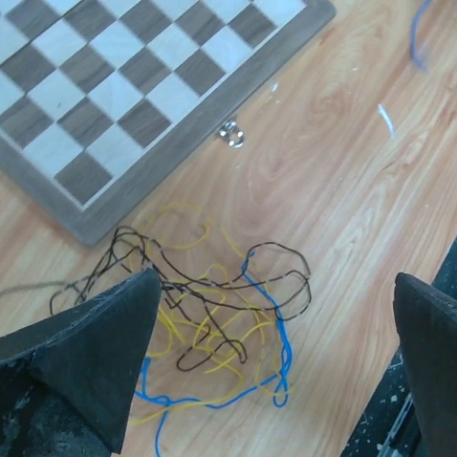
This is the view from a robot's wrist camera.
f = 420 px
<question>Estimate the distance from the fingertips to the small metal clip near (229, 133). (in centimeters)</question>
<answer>22.8cm</answer>
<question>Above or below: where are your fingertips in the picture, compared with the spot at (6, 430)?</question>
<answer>Above</answer>
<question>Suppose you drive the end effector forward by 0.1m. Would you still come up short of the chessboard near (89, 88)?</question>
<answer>Yes</answer>
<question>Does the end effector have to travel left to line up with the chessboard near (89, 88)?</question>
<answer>Yes</answer>
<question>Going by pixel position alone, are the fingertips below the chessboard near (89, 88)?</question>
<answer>Yes</answer>
